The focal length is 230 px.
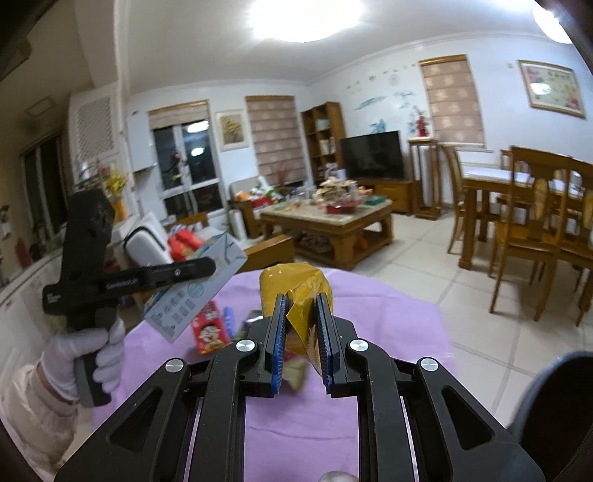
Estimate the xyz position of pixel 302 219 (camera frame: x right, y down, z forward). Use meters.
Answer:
(0.038, -0.278, 2.167)

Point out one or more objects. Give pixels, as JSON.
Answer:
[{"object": "crumpled glossy yellow wrapper", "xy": [292, 285]}, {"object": "red snack packet", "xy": [209, 327]}]

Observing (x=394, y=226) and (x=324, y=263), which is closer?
(x=324, y=263)

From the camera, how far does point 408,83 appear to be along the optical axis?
2.58 m

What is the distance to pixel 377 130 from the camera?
3.41 metres

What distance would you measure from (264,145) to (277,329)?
432.7cm

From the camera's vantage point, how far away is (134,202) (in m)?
1.92

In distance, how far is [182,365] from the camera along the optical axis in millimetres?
68

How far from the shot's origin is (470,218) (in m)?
1.44

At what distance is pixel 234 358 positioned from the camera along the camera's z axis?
0.242 ft

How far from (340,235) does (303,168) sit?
3066 mm

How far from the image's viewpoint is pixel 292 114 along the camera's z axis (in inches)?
160.63

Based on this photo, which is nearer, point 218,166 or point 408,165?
point 408,165

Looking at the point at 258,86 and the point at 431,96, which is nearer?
the point at 431,96

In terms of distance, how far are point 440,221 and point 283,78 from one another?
3.86m

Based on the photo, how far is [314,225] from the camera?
2067 mm

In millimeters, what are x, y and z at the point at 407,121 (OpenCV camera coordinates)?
(1702, -1998, 2934)

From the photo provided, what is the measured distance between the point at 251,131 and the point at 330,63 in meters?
1.99
